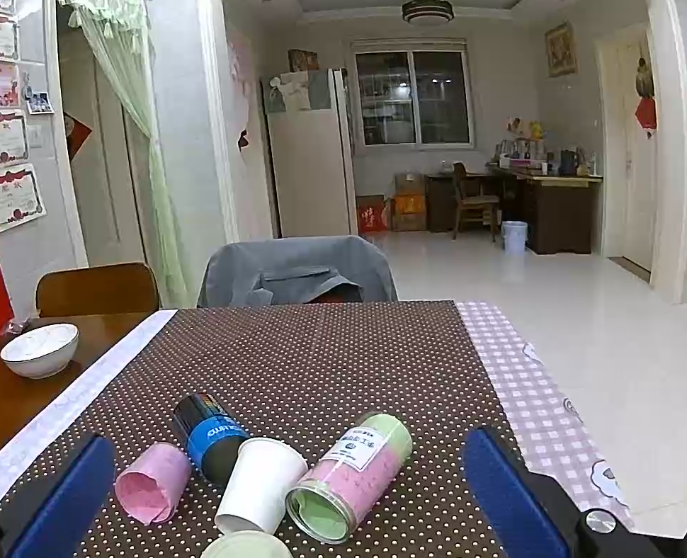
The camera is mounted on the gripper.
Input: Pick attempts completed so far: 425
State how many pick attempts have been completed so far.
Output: 425 pick attempts have been completed so far.
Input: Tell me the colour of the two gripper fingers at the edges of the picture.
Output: The gripper fingers are dark blue.
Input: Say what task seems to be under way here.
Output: The gripper seems to be about to pick up or sort the cups and containers lying on the table.
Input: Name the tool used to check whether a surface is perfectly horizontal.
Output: A spirit level
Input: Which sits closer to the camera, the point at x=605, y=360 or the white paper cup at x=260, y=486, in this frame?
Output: The white paper cup at x=260, y=486
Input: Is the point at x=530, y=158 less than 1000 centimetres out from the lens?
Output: Yes
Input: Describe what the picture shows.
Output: A gripper reaches over a table with a polka-dot cloth where several cups and containers lie, with a chair behind it and a tiled room with a fridge, a window and a desk in the background.
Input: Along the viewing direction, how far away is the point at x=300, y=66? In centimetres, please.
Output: About 387 centimetres
